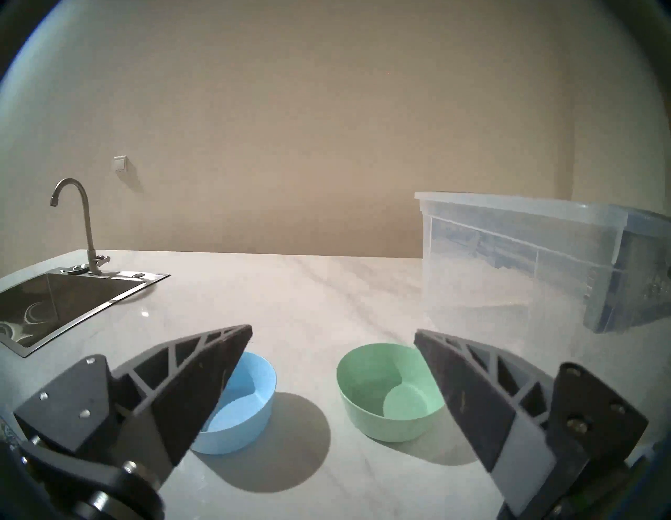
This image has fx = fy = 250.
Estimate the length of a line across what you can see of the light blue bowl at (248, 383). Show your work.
Real size ≈ 10.0 cm
Edges: (218, 454), (269, 362)
Apparent size = sqrt((269 - 218)^2 + (454 - 362)^2) = 105 px
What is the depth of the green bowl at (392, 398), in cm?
27.1
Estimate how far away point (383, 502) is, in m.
0.17
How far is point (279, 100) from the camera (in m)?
1.03
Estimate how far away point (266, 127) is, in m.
1.06
